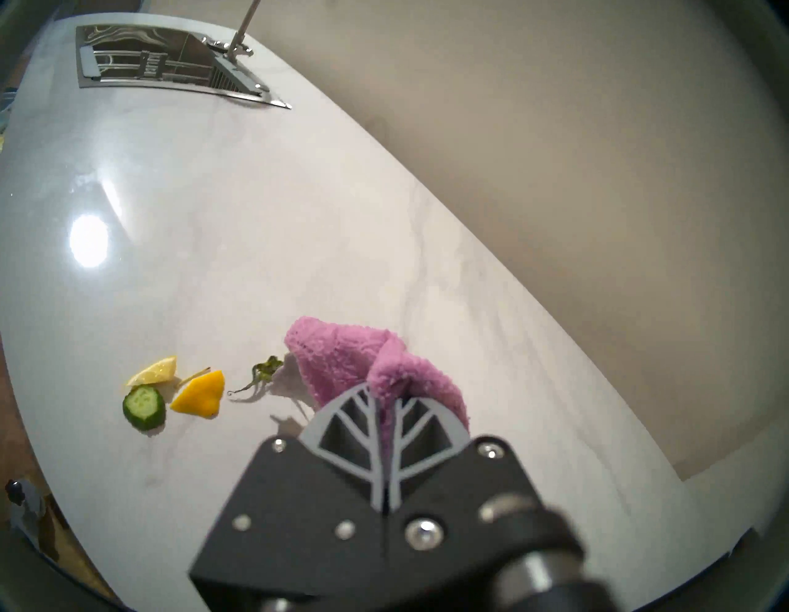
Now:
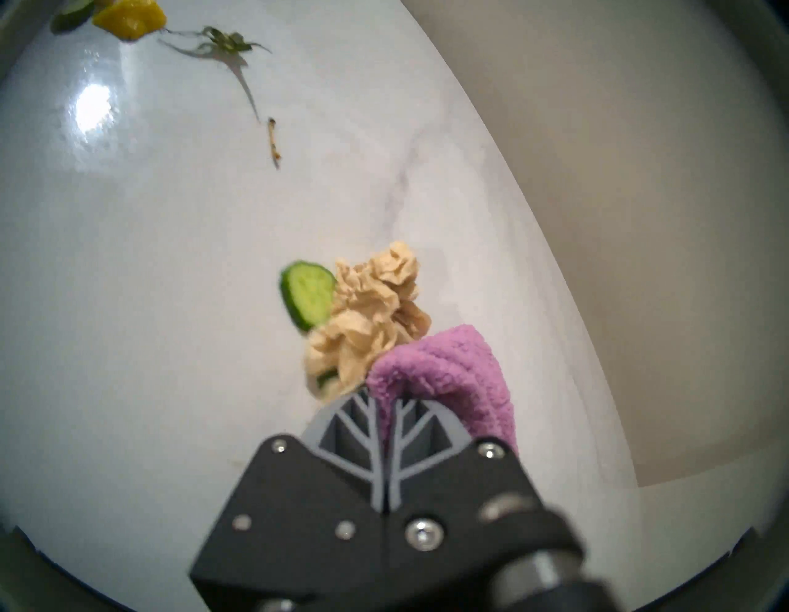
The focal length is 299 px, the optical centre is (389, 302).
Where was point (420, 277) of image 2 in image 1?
hidden
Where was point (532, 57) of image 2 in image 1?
[480, 134]
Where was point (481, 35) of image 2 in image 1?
[430, 126]
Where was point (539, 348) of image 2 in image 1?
[546, 440]
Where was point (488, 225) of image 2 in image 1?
[479, 350]
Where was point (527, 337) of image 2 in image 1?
[532, 439]
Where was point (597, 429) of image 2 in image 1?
[620, 471]
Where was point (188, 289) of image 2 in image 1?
hidden
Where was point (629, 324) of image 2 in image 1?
[639, 343]
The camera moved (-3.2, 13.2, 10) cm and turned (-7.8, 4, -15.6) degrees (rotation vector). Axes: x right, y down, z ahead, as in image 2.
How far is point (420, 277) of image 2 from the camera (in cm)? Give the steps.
In image 1: hidden, so can't triangulate
Depth ~ 19.1 cm
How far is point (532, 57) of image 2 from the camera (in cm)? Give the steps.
In image 1: (480, 134)
Lens distortion: too large to triangulate
Depth ~ 66.9 cm
